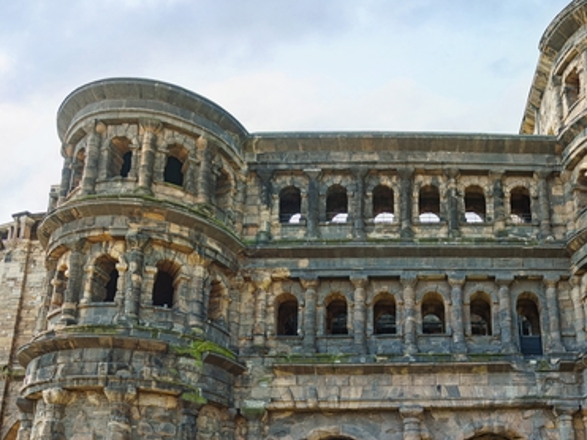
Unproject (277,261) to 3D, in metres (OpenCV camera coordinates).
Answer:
(-0.51, 1.54, 26.23)

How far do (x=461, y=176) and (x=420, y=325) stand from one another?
613cm

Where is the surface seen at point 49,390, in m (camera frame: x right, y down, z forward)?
(-7.09, 5.05, 22.08)

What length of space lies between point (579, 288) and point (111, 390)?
625 inches

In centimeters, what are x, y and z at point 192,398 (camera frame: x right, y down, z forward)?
(-306, 552, 2248)

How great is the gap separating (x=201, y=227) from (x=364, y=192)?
6.45m

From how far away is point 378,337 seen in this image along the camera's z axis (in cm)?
2508

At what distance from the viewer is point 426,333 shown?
26722 mm

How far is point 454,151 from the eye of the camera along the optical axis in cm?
2696

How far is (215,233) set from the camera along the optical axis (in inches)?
975

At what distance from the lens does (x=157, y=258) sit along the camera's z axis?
938 inches

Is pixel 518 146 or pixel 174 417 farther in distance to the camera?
pixel 518 146

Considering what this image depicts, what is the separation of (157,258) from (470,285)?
10.9 meters

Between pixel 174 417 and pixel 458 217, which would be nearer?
pixel 174 417

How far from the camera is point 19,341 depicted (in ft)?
91.1

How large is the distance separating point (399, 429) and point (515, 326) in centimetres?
551

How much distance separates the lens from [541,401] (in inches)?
903

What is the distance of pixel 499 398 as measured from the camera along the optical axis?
2314 centimetres

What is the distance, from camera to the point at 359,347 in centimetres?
2454

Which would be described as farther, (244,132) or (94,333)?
(244,132)

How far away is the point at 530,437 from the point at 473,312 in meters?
5.29
